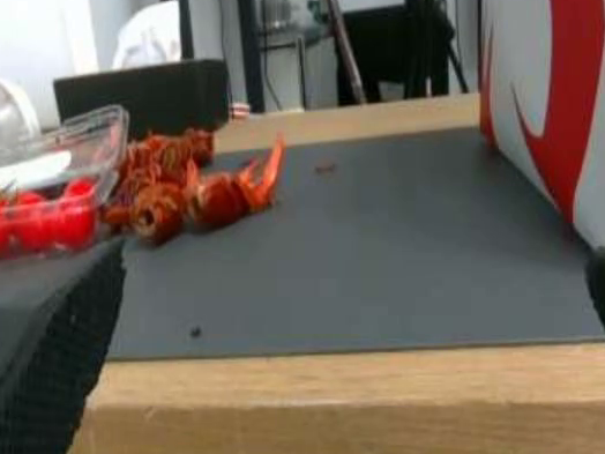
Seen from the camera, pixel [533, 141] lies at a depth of thirty-four centimetres.
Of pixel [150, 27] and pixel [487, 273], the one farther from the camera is pixel [150, 27].
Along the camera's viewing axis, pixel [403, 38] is two hundred sixty-three centimetres out.
